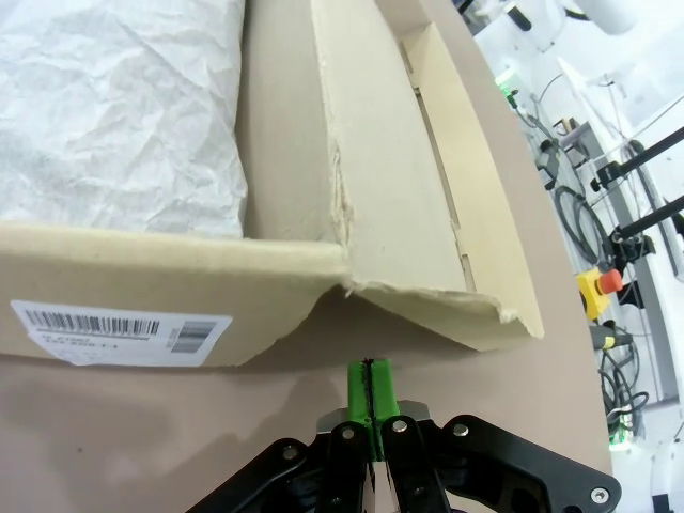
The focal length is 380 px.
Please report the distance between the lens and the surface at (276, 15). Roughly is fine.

5 inches

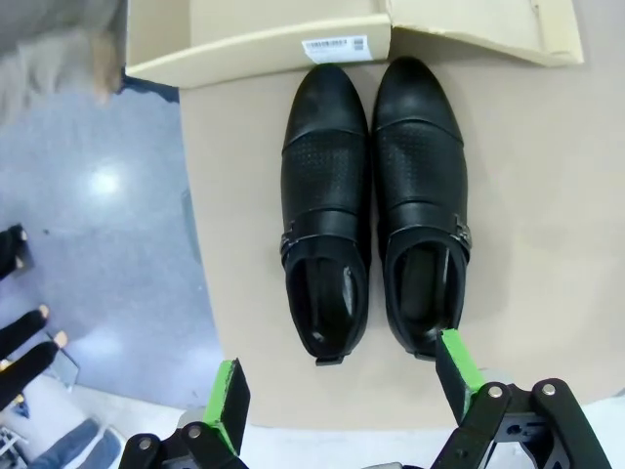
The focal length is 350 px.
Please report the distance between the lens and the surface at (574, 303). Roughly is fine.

14 inches

